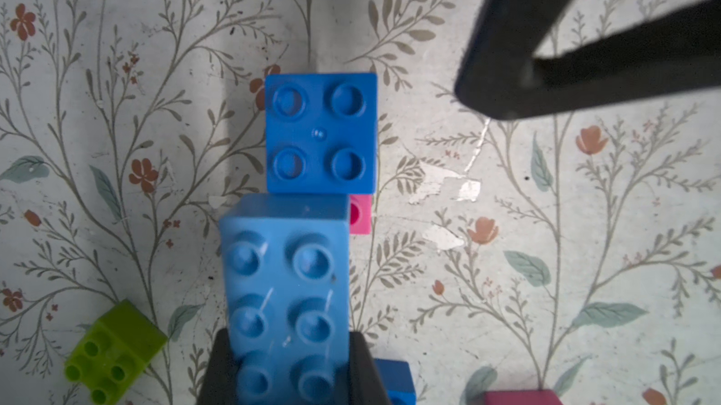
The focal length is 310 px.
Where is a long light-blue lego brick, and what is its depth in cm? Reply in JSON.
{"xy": [282, 232], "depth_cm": 7.2}
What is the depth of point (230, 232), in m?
0.07
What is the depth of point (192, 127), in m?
0.15
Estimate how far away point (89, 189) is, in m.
0.16
